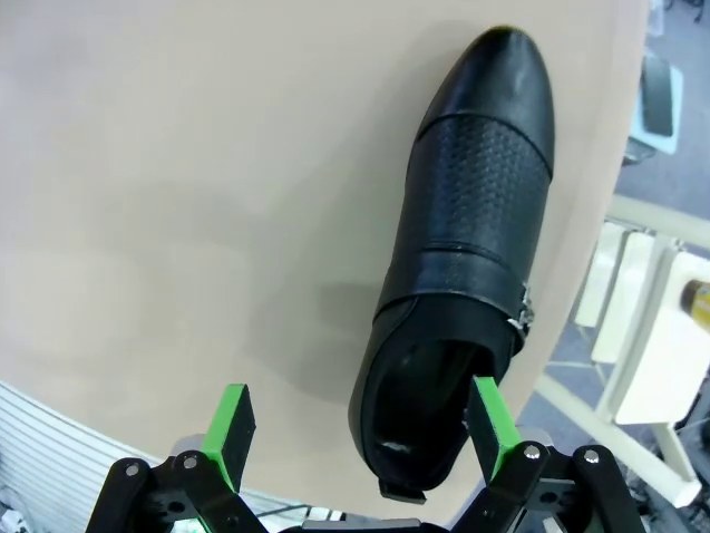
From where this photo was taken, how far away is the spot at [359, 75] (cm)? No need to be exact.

23 cm

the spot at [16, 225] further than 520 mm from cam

No

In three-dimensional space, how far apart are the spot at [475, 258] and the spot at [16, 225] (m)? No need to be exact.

0.35 m

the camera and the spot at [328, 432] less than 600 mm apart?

Yes

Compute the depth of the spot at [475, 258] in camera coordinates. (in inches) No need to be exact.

7 in

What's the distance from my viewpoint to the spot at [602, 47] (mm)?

214 mm

